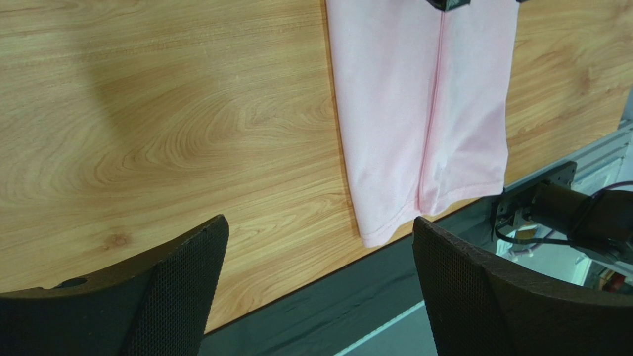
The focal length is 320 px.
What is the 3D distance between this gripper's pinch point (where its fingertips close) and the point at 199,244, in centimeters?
5.6

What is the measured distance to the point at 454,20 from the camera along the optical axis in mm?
292

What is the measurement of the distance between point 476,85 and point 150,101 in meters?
0.31

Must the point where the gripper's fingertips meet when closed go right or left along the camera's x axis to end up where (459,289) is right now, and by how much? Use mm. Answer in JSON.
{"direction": "right", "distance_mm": 43}

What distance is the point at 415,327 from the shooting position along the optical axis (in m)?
0.45

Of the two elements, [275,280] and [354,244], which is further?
[354,244]

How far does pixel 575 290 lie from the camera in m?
0.07

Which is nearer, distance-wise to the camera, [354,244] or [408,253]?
[354,244]

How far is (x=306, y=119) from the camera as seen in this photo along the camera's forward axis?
25.5 cm

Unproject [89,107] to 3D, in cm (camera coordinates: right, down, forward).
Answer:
(-13.3, -4.2, 18.2)

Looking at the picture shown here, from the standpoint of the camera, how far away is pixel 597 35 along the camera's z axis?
42.2 centimetres

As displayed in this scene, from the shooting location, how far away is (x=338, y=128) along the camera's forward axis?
0.27 metres

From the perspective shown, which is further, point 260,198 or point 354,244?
point 354,244

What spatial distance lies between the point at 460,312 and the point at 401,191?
0.815 feet

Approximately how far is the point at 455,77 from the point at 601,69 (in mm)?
312

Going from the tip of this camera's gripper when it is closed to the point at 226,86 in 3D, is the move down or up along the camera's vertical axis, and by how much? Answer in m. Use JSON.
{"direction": "up", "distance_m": 0.083}

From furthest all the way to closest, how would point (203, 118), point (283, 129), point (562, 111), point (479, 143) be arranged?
point (562, 111) → point (479, 143) → point (283, 129) → point (203, 118)

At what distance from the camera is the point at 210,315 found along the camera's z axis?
277mm

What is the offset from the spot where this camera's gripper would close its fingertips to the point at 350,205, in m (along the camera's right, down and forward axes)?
(0.029, 0.005, 0.162)

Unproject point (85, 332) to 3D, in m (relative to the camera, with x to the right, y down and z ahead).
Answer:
(-0.044, 0.028, 0.059)

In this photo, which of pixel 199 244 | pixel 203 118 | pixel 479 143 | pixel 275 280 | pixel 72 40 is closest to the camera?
pixel 199 244

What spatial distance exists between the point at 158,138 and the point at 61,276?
110mm

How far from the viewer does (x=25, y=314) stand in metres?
0.05

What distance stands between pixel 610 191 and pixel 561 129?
0.11 metres

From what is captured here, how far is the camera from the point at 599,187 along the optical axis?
0.62 meters

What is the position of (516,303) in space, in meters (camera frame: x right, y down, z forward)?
(0.042, 0.026, 0.069)

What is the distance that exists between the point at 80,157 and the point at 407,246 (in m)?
0.32
